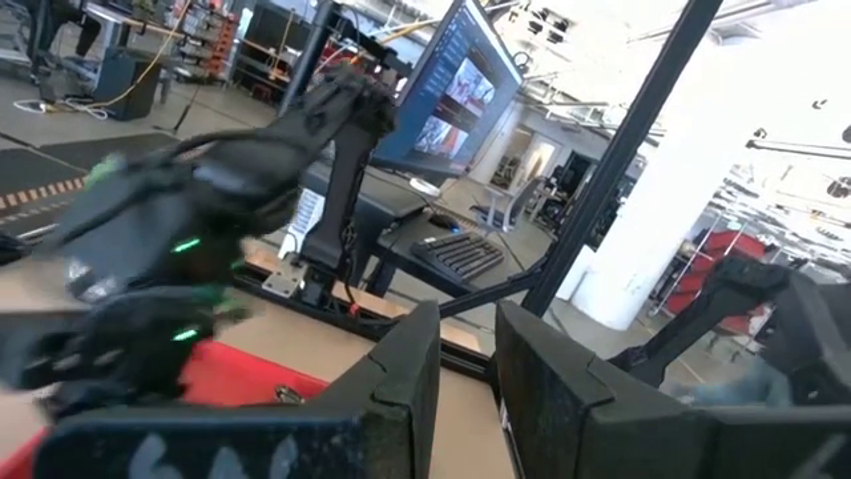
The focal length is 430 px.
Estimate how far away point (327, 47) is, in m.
1.12
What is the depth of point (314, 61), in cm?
111.4
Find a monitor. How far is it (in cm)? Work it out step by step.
Location: (462, 85)
Edge pixels: (412, 171), (494, 30)
Apparent size = sqrt((494 - 412)^2 + (171 - 30)^2) = 163 px
True size: about 40.1 cm
Depth = focal length * true size / apparent size = 430 * 40.1 / 163 = 105.8 cm
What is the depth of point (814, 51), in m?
3.82
